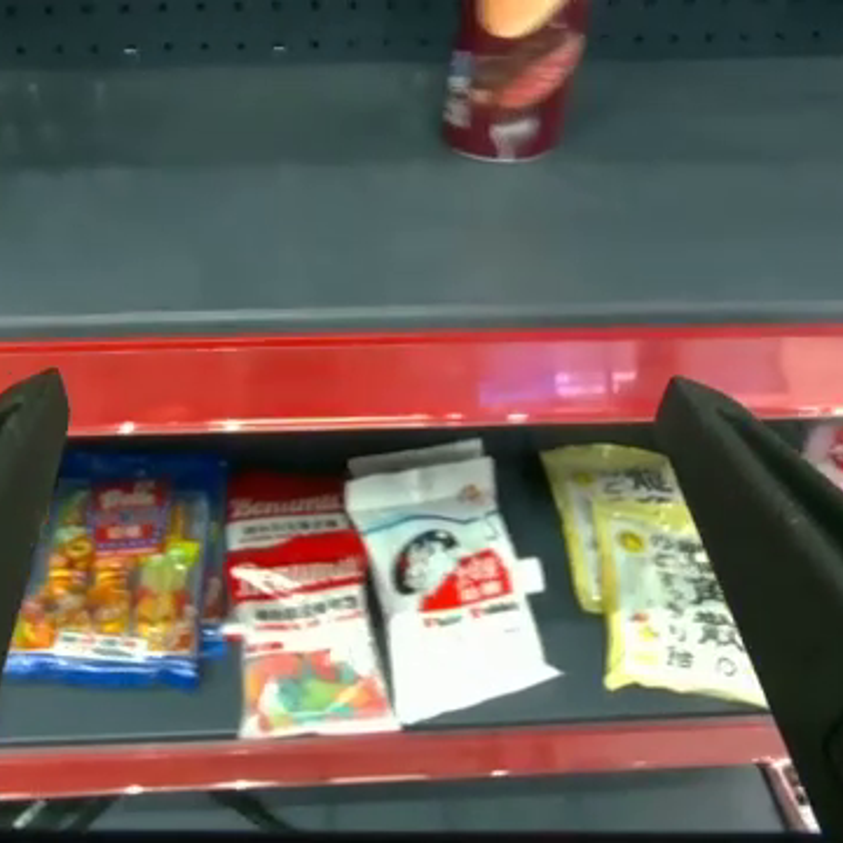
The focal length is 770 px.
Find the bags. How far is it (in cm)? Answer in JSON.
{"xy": [265, 612], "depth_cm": 63.2}
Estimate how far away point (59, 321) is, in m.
0.302
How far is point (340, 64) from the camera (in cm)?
50.9
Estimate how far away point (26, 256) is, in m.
0.341
